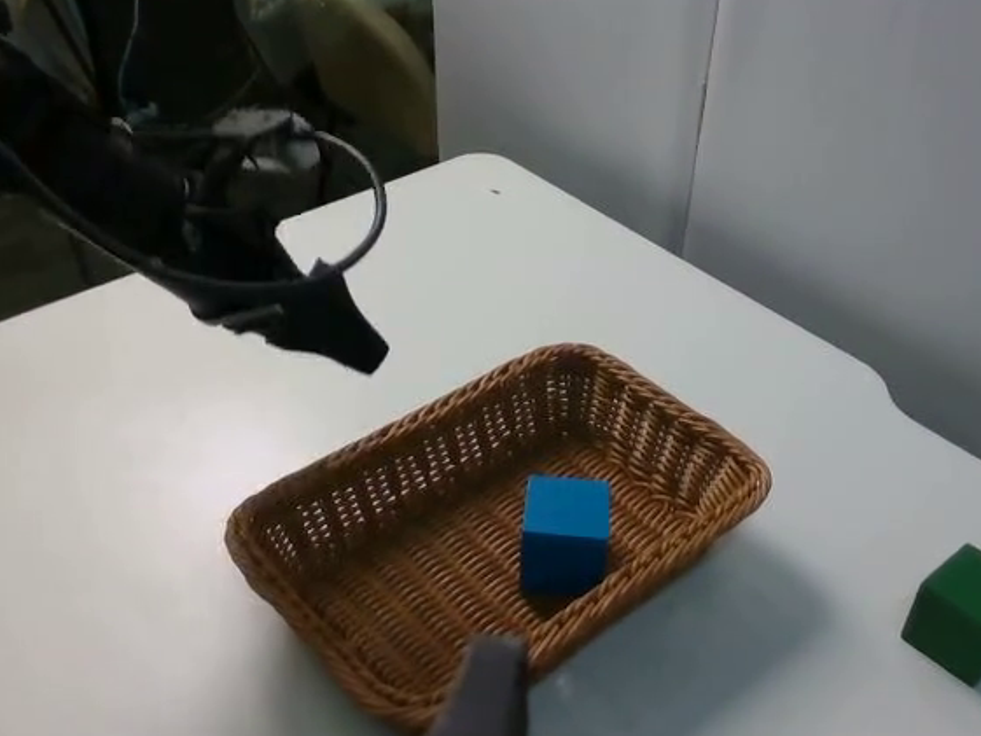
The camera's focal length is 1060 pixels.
- Which way should the gripper drift, right or left, to bump into the green cube seen at (973, 612)?
A) left
B) right
- B
- If the blue cube seen at (565, 530) were nudged slightly to the left in the image, would the gap between it and the green cube seen at (973, 612) in the photo shrink?
A) no
B) yes
- A
